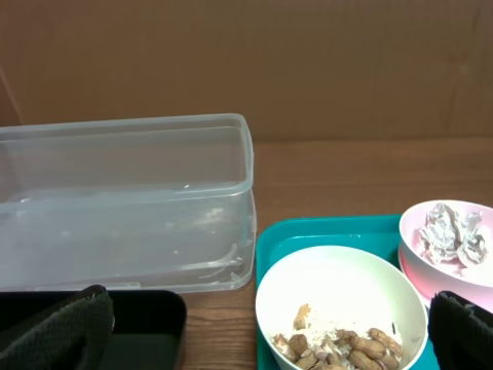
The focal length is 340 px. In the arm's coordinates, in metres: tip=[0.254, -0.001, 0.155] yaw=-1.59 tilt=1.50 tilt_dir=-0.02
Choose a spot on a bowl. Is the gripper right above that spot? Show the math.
Bowl: pixel (336, 275)
Spot straight below the gripper: below the image
Error right in the image ≈ 0.055 m
Error up in the image ≈ 0.144 m
Image right, in the arm's axes = (cos(yaw), sin(yaw)) = (cos(-1.59), sin(-1.59)) = (-0.019, -1.000)
Image up, in the arm's axes = (-sin(yaw), cos(yaw)) = (1.000, -0.019)
Move = error right × image right + error up × image up = 0.055 × (-0.019, -1.000) + 0.144 × (1.000, -0.019) = (0.143, -0.058) m
New position = tip + move = (0.254, -0.001) + (0.143, -0.058) = (0.397, -0.059) m
Distance to move = √(0.143² + (-0.058)²) = 0.154 m
Lined up (within 0.02 m)? 0.154 ≥ 0.02, so no
